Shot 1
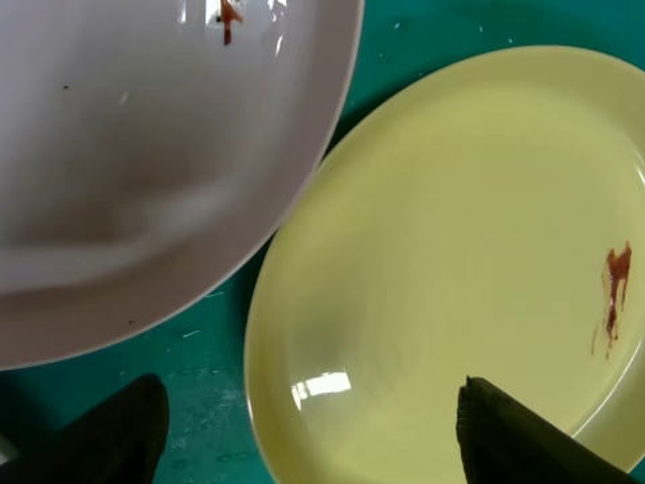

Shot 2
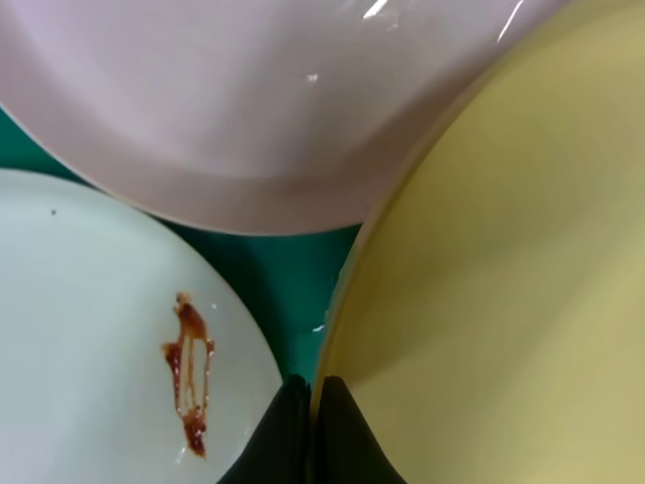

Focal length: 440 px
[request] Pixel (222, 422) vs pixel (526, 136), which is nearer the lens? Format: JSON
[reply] {"result": "pixel (526, 136)"}
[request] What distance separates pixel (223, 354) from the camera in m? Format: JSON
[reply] {"result_m": 0.162}
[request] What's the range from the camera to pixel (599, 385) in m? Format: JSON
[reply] {"result_m": 0.117}
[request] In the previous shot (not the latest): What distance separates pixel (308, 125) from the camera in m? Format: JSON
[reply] {"result_m": 0.116}
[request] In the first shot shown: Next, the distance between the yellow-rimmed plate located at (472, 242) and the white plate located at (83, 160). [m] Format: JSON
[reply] {"result_m": 0.128}
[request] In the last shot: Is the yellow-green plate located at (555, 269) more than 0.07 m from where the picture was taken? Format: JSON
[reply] {"result": true}
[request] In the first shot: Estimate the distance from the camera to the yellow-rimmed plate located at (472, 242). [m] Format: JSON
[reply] {"result_m": 0.157}
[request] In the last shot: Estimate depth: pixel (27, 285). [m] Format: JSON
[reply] {"result_m": 0.159}
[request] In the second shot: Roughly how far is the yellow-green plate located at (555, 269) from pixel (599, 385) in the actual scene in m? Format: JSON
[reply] {"result_m": 0.041}
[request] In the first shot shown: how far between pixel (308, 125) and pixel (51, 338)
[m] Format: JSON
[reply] {"result_m": 0.089}
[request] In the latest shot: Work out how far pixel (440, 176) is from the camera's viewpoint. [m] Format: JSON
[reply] {"result_m": 0.088}
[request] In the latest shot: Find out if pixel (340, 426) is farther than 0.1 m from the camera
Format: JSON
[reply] {"result": false}
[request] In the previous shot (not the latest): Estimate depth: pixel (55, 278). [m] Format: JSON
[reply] {"result_m": 0.122}
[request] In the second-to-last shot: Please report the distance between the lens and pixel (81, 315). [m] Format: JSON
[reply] {"result_m": 0.118}
